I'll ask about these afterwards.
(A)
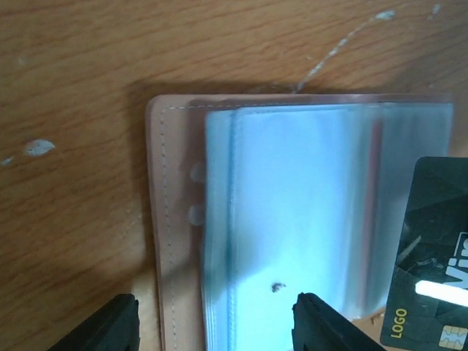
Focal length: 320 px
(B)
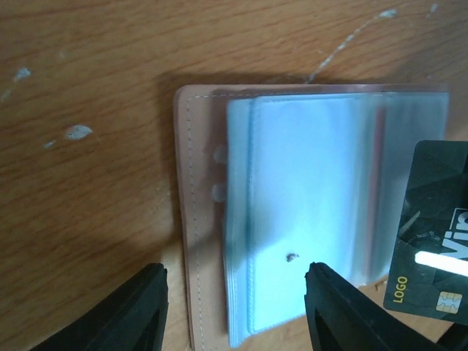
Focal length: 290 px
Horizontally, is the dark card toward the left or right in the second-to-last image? right
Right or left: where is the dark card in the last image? right
